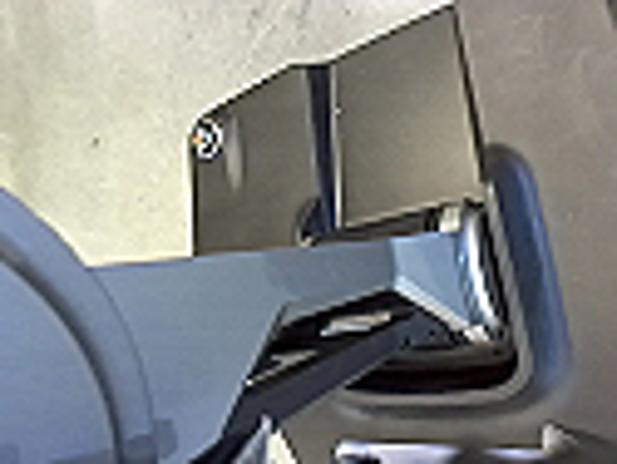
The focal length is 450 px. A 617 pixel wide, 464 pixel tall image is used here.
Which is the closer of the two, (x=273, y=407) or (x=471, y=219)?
(x=273, y=407)

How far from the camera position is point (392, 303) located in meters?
0.317

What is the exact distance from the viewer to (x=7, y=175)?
5.143ft

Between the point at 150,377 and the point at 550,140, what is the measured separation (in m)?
0.374

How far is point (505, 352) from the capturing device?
0.390 m

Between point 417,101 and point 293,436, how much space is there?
0.418 metres

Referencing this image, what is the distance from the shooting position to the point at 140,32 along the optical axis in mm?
1160

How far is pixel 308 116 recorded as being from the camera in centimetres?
55.2

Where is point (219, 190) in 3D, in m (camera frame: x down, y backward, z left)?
(-0.058, -0.630, 0.122)

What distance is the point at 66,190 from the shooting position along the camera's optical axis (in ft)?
4.486

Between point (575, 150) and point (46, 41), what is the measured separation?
153.9cm

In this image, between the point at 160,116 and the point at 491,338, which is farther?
the point at 160,116

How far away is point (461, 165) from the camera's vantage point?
1.472ft

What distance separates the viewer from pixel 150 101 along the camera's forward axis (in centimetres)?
114.3

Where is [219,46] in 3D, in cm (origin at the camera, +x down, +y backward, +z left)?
(-41.0, -100.3, 19.4)

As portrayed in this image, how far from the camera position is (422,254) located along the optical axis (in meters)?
0.298

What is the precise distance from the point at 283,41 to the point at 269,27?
0.053m

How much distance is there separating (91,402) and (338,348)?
0.141 m

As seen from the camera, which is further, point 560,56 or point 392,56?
point 392,56

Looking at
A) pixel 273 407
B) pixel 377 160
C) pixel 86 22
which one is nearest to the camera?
pixel 273 407

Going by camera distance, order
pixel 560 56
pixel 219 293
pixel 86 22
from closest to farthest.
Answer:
pixel 219 293 → pixel 560 56 → pixel 86 22

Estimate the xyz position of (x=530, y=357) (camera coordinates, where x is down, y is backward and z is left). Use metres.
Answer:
(0.101, -0.342, -0.177)

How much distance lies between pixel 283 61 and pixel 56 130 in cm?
85.0
